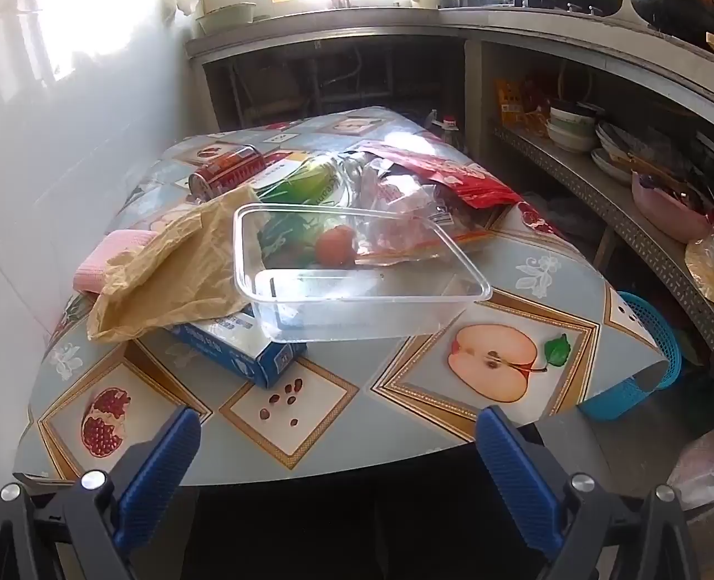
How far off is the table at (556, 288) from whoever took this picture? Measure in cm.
25.5 cm
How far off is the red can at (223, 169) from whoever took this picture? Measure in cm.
37.7 cm
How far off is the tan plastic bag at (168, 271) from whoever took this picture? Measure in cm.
22.4 cm
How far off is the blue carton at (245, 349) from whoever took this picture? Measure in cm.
19.4 cm
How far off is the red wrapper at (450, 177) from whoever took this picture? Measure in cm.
31.7 cm
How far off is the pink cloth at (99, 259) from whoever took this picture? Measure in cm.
29.2 cm
